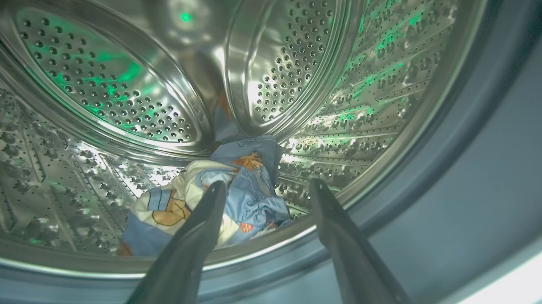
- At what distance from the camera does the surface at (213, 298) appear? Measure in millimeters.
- Approx. 160 millimeters
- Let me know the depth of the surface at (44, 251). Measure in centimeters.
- Approx. 13.3 centimeters
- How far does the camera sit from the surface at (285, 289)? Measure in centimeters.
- Approx. 16.1 centimeters
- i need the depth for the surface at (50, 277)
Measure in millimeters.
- Approx. 127 millimeters
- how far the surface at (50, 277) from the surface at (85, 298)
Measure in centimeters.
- Approx. 2.5 centimeters
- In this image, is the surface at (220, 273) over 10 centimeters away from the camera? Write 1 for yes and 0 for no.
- 1
